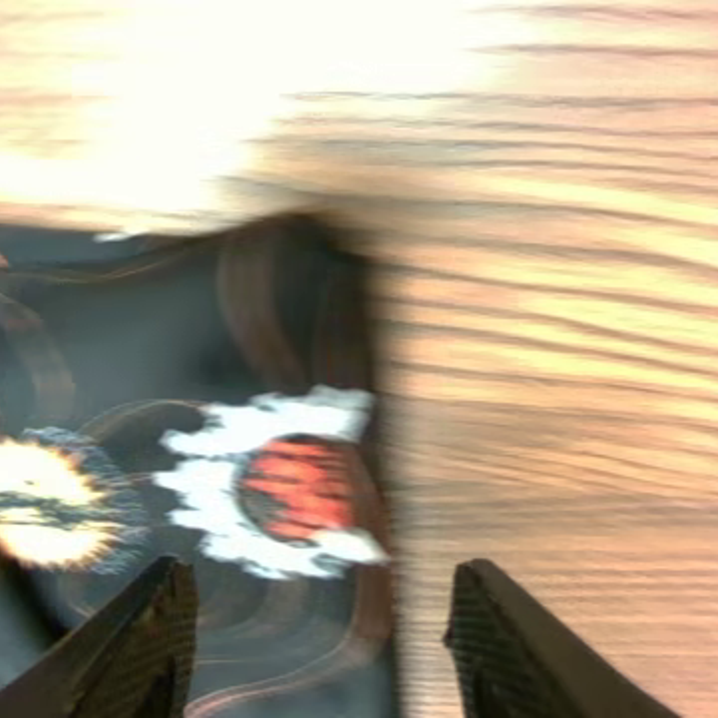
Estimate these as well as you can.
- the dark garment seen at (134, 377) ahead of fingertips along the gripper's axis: 4.2 cm
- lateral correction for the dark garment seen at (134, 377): left
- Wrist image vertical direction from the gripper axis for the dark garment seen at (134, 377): up
